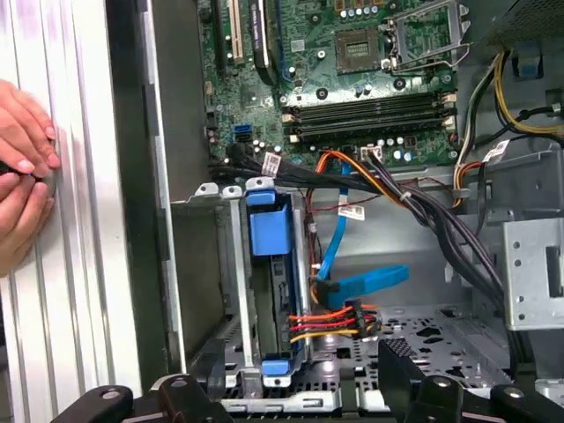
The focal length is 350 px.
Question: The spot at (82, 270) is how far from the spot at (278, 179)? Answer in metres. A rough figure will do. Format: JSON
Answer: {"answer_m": 0.28}

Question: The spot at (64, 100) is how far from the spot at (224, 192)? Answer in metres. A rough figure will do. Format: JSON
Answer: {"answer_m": 0.31}

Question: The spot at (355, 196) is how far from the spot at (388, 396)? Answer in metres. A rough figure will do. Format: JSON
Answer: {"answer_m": 0.25}

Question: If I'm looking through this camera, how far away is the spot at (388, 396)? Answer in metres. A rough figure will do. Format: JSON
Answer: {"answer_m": 0.13}

